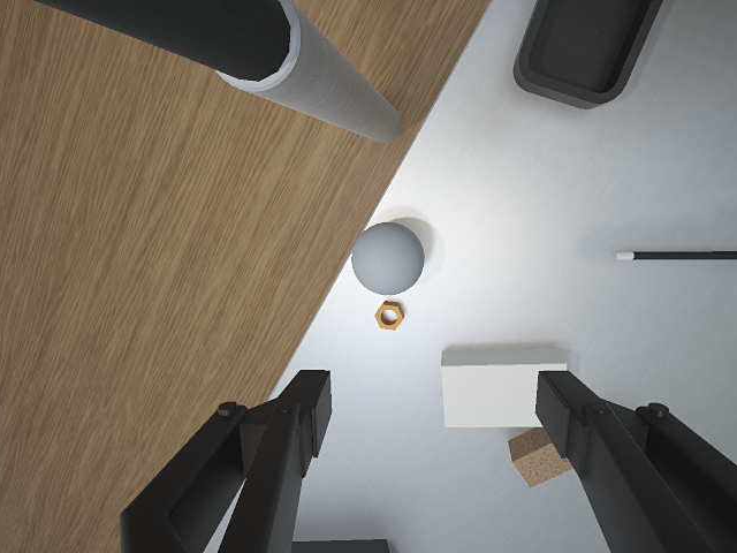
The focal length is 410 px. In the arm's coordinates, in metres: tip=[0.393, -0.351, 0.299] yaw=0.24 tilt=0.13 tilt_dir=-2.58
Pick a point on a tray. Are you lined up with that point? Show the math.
Tray: at (583, 48)
Where the gripper would land: (447, 245)
Error right in the image: about 0.108 m
Error up in the image: about 0.168 m
Image right, in the arm's axes = (cos(yaw), sin(yaw)) = (cos(0.24), sin(0.24)) = (0.971, 0.238)
Image up, in the arm's axes = (-sin(yaw), cos(yaw)) = (-0.238, 0.971)
Move = error right * image right + error up * image up = 0.108 * (0.971, 0.238) + 0.168 * (-0.238, 0.971) = (0.065, 0.189) m
New position = tip + move = (0.393, -0.351) + (0.065, 0.189) = (0.458, -0.162) m
Distance to move = sqrt(0.065^2 + 0.189^2) = 0.200 m
Lined up (within 0.02 m)? 0.200 >= 0.02, so no
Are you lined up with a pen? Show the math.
Pen: at (697, 255)
Where the gripper would land: (447, 245)
Error right in the image: about 0.222 m
Error up in the image: about -0.002 m
Image right, in the arm's axes = (cos(yaw), sin(yaw)) = (cos(0.24), sin(0.24)) = (0.971, 0.238)
Image up, in the arm's axes = (-sin(yaw), cos(yaw)) = (-0.238, 0.971)
Move = error right * image right + error up * image up = 0.222 * (0.971, 0.238) + (-0.002) * (-0.238, 0.971) = (0.216, 0.051) m
New position = tip + move = (0.393, -0.351) + (0.216, 0.051) = (0.609, -0.300) m
Distance to move = sqrt(0.216^2 + 0.051^2) = 0.222 m
Lined up (within 0.02 m)? 0.222 >= 0.02, so no
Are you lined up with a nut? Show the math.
Nut: at (389, 323)
Where the gripper would land: (447, 245)
Error right in the image: about -0.055 m
Error up in the image: about -0.079 m
Image right, in the arm's axes = (cos(yaw), sin(yaw)) = (cos(0.24), sin(0.24)) = (0.971, 0.238)
Image up, in the arm's axes = (-sin(yaw), cos(yaw)) = (-0.238, 0.971)
Move = error right * image right + error up * image up = -0.055 * (0.971, 0.238) + (-0.079) * (-0.238, 0.971) = (-0.035, -0.090) m
New position = tip + move = (0.393, -0.351) + (-0.035, -0.090) = (0.358, -0.441) m
Distance to move = sqrt((-0.035)^2 + (-0.090)^2) = 0.097 m
Lined up (within 0.02 m)? 0.097 >= 0.02, so no
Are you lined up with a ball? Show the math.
Ball: at (387, 258)
Where the gripper would land: (447, 245)
Error right in the image: about -0.048 m
Error up in the image: about 0.000 m
Image right, in the arm's axes = (cos(yaw), sin(yaw)) = (cos(0.24), sin(0.24)) = (0.971, 0.238)
Image up, in the arm's axes = (-sin(yaw), cos(yaw)) = (-0.238, 0.971)
Move = error right * image right + error up * image up = -0.048 * (0.971, 0.238) + 0.000 * (-0.238, 0.971) = (-0.047, -0.011) m
New position = tip + move = (0.393, -0.351) + (-0.047, -0.011) = (0.346, -0.362) m
Distance to move = sqrt((-0.047)^2 + (-0.011)^2) = 0.048 m
Lined up (within 0.02 m)? 0.048 >= 0.02, so no
